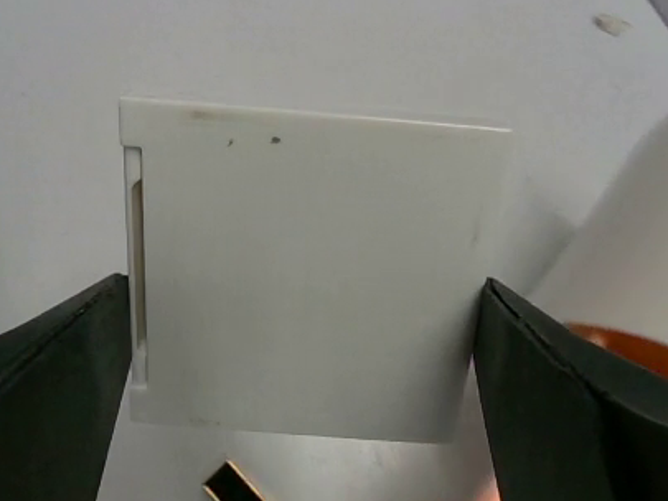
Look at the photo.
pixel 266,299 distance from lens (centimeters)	14
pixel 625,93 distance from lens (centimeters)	56
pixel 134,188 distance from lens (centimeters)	13
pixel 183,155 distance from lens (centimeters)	13
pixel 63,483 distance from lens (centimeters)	11
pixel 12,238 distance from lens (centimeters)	49
